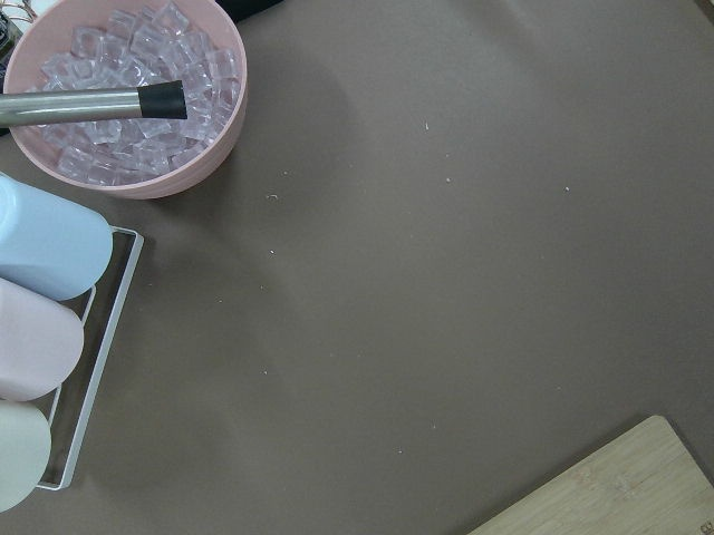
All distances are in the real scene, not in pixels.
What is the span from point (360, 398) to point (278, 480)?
0.316 ft

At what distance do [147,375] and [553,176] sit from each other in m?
0.418

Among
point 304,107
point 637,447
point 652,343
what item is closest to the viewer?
point 637,447

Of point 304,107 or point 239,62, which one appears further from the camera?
point 304,107

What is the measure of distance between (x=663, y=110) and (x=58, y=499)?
2.173 feet

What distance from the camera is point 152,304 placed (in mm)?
472

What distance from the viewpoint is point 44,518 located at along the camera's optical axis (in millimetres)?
428

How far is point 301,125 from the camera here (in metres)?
0.516

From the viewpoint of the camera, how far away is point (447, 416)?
44.6cm

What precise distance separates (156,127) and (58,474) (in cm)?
30.9

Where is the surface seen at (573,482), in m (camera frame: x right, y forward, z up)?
(0.174, 0.418, -0.171)

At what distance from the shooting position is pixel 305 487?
0.433m

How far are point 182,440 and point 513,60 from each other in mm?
484

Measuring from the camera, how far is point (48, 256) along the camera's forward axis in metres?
0.351

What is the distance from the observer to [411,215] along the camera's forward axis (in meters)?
0.491

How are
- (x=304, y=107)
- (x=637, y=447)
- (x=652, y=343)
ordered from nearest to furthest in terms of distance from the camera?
(x=637, y=447), (x=652, y=343), (x=304, y=107)

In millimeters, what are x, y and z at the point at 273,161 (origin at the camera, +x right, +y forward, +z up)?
(-82, 506, 107)

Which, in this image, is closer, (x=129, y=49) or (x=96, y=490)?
(x=96, y=490)

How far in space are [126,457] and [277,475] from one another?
0.424 ft

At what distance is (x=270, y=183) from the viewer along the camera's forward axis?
50.1 cm

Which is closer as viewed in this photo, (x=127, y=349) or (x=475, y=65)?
(x=127, y=349)

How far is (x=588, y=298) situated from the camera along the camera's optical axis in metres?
0.471

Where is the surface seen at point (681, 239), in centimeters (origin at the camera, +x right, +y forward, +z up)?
(30.2, 48.3, 2.9)
